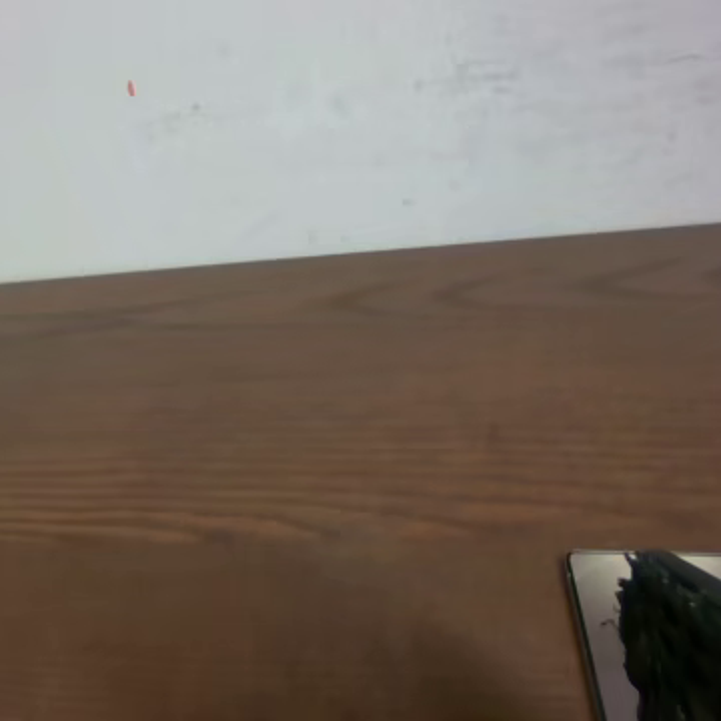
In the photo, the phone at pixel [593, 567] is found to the right of the gripper.
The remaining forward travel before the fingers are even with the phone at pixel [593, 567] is 0.140 metres.
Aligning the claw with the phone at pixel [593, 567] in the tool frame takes 0.134 metres right and 0.130 metres down.
